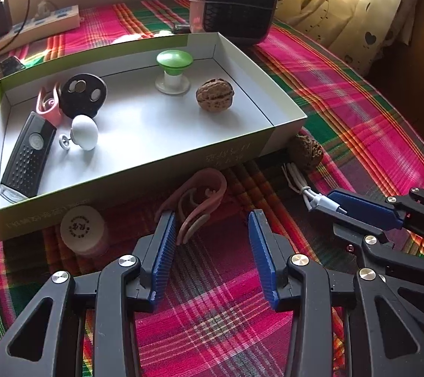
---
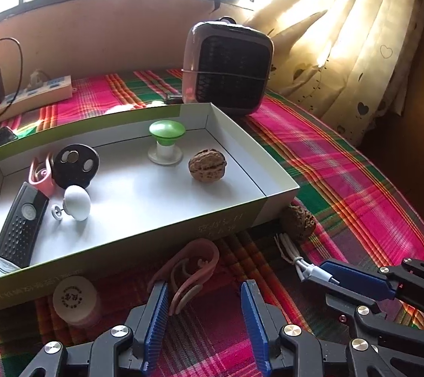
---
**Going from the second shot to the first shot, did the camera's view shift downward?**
Yes

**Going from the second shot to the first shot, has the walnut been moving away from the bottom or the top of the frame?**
The bottom

